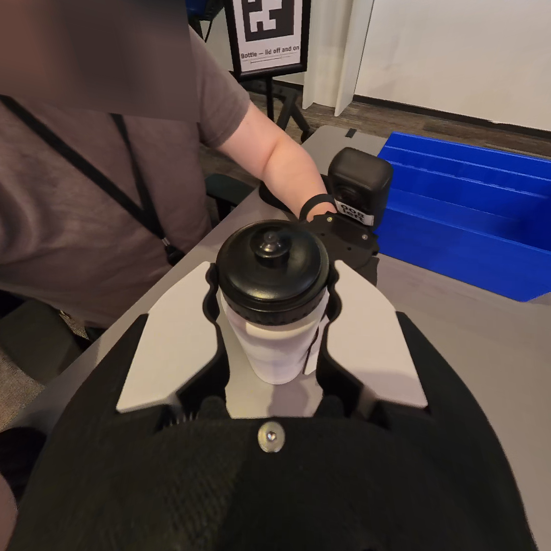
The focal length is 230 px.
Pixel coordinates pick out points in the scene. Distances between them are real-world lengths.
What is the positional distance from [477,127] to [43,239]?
299.6 cm

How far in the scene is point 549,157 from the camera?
1.77m

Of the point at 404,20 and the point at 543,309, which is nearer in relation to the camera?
the point at 543,309

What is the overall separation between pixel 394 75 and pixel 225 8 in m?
2.25

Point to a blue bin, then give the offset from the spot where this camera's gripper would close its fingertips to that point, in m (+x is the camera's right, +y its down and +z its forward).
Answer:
(462, 214), offset (0.352, -0.108, 0.288)

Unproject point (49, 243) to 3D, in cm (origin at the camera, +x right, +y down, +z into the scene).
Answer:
(-27.1, -3.9, 27.7)

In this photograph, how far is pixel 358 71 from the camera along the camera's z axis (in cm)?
219.5

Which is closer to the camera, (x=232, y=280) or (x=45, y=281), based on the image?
(x=232, y=280)

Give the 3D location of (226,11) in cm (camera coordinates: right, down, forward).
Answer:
(-13.0, -70.8, 62.0)

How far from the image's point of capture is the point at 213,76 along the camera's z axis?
1.100 ft

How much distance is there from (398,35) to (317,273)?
2.89 meters

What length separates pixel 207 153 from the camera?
6.355 ft

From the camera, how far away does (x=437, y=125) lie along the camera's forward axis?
6.851ft

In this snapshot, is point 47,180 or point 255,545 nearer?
point 255,545

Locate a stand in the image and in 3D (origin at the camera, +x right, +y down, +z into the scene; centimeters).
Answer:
(268, 32), at (-2.1, -71.3, 67.9)

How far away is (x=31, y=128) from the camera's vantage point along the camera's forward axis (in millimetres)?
227

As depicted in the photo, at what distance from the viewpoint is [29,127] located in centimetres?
22.6

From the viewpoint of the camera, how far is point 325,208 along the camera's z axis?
0.33 meters

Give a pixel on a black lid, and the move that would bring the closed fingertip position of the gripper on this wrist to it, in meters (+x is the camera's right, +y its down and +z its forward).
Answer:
(269, 268), offset (-0.001, 0.003, -0.027)

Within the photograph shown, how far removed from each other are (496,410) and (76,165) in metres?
0.55
